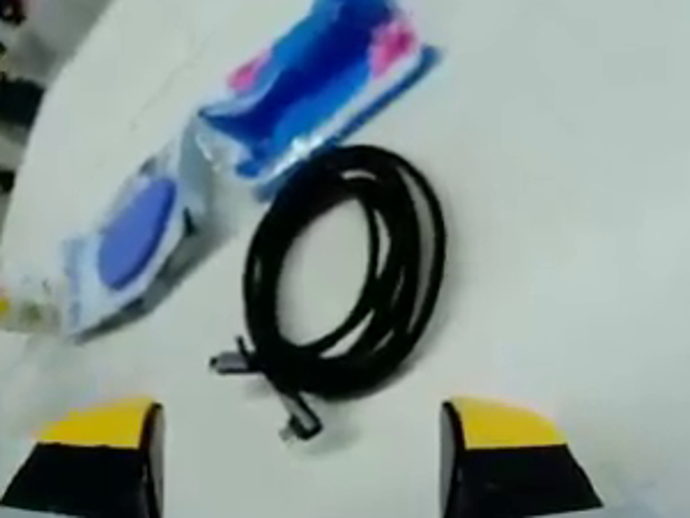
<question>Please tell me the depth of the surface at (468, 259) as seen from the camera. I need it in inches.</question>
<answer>approximately 6.9 inches</answer>
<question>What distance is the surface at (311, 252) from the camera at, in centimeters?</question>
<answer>approximately 22.9 centimeters</answer>
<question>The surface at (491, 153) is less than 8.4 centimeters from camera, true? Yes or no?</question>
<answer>no</answer>
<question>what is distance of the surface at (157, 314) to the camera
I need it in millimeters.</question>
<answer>approximately 306 millimeters</answer>
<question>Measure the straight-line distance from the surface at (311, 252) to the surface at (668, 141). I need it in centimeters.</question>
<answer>approximately 16.0 centimeters</answer>
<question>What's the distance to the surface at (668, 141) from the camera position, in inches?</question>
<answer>approximately 5.3 inches</answer>
